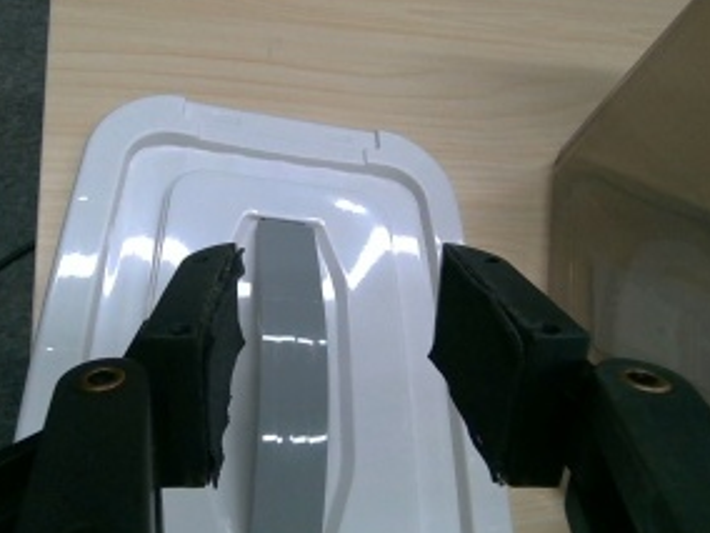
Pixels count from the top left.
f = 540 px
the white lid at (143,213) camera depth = 21.5 cm.
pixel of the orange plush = Not found.
